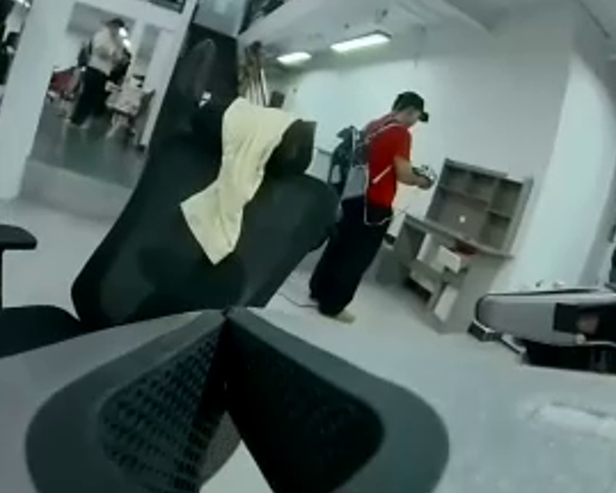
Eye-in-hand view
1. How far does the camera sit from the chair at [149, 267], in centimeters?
around 77 cm
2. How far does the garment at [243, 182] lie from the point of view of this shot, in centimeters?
around 76 cm
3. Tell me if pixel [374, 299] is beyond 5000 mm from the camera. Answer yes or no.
no
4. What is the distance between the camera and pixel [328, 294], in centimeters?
around 236 cm
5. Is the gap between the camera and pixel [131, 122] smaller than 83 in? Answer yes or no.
no
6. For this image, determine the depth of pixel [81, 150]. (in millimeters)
around 2625 mm
